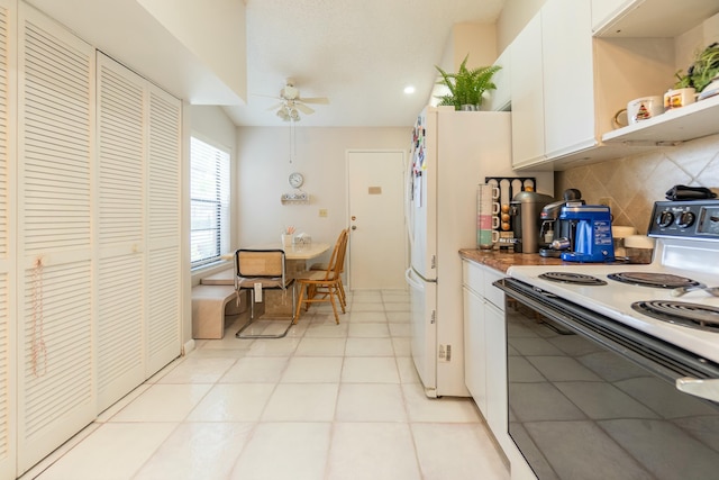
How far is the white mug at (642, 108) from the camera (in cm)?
105.9
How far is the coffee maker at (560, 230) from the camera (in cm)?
148.6
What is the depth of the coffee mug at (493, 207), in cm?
173.7
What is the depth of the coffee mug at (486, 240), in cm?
172.8
